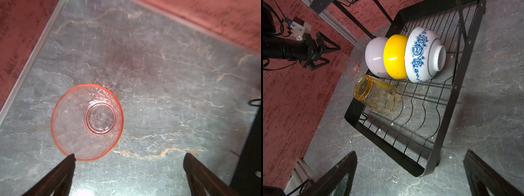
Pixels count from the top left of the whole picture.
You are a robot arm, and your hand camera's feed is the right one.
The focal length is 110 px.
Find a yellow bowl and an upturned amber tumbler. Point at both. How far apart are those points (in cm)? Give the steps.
Yellow bowl: pixel (395, 56), depth ≈ 25.7 cm
Upturned amber tumbler: pixel (376, 94), depth ≈ 25.8 cm
Gap in the image plane ≈ 9.5 cm
Depth gap = 25.8 − 25.7 = 0.1 cm
Straight-line distance = √(gap in the image plane² + depth gap²) = √(9.5² + 0.1²) = 9.5 cm
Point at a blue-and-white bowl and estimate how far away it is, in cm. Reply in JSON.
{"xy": [423, 54], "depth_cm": 20.8}
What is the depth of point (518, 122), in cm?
17.8
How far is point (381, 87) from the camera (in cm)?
26.8
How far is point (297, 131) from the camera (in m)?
0.559
